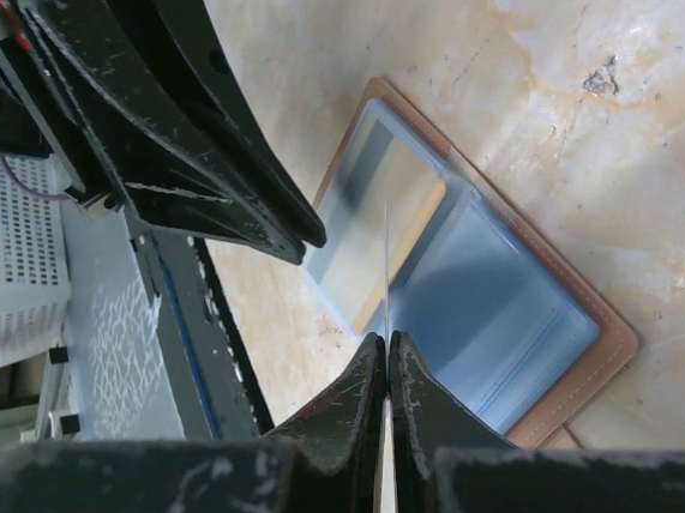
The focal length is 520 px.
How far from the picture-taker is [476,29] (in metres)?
0.189

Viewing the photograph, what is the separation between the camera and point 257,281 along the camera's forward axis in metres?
0.341

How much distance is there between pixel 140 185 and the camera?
220 millimetres

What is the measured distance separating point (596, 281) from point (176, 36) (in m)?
0.173

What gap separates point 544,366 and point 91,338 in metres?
0.695

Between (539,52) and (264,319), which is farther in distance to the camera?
(264,319)

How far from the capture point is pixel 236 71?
0.360 meters

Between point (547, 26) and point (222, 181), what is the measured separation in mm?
126

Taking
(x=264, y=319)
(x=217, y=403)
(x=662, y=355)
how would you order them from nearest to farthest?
(x=662, y=355) → (x=264, y=319) → (x=217, y=403)

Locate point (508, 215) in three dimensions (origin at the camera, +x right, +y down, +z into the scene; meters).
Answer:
(0.059, -0.015, 0.178)

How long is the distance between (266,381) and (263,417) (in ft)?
0.090

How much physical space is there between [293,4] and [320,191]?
0.377ft

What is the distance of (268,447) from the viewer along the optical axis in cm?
3.4

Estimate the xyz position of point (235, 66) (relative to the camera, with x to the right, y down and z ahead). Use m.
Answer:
(-0.070, -0.127, 0.360)

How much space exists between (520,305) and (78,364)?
0.785 metres

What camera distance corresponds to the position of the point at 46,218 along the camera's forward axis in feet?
2.805

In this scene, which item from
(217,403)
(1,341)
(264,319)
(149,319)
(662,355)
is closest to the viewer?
(662,355)

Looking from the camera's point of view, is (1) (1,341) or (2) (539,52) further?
(1) (1,341)

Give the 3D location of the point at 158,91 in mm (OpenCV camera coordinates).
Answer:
(-63, -58, 191)

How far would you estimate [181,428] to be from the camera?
0.445 m

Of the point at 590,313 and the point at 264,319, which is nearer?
the point at 590,313

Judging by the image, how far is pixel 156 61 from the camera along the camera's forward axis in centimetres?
21.4

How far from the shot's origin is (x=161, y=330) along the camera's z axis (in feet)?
1.574
